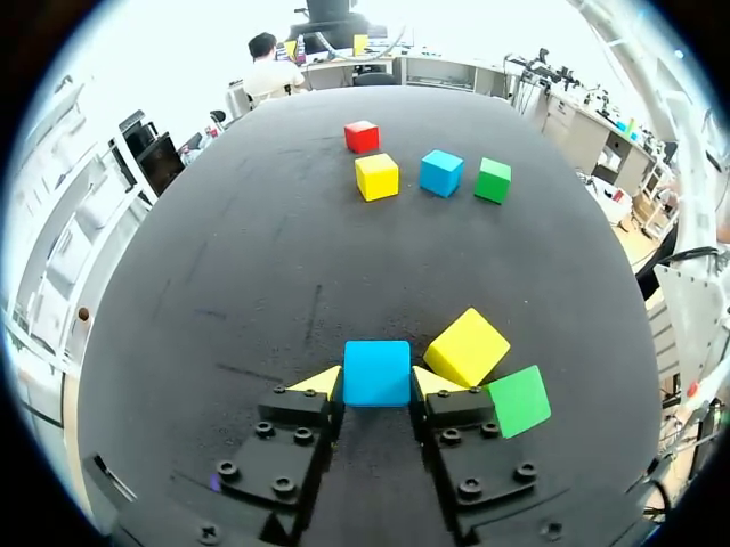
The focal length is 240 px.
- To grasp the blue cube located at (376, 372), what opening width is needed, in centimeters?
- 2.9 cm
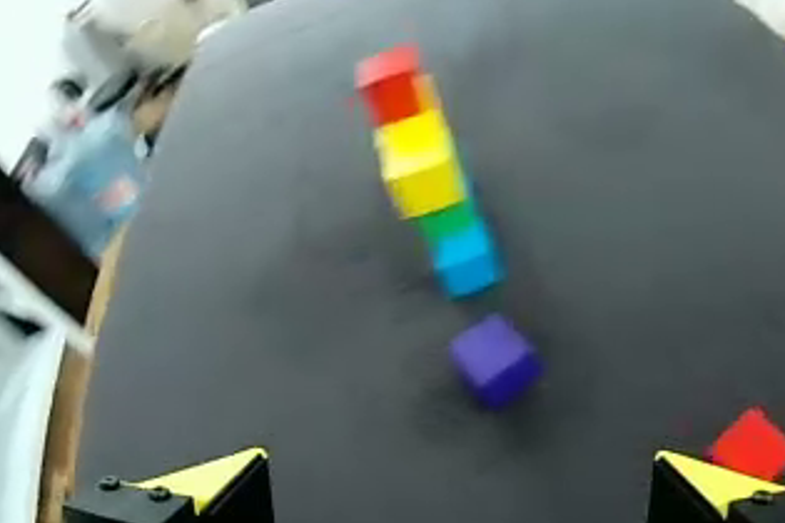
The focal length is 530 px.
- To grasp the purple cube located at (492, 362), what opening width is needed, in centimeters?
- 4.2 cm
